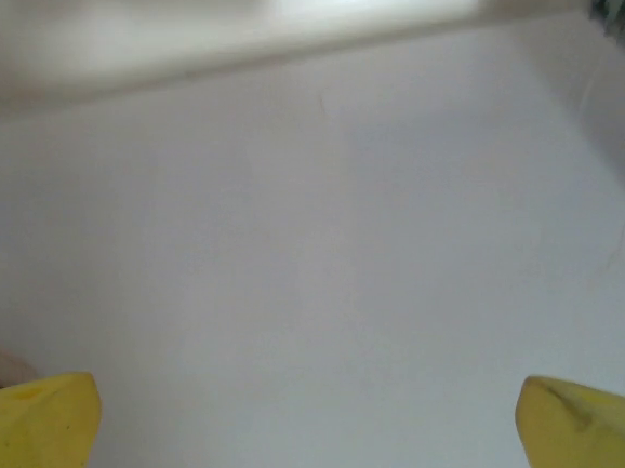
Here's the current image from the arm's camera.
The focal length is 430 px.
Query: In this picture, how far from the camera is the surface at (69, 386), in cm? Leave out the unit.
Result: 7.2
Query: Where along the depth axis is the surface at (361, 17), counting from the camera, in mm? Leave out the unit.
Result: 420
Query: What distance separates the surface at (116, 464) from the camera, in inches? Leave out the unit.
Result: 8.2
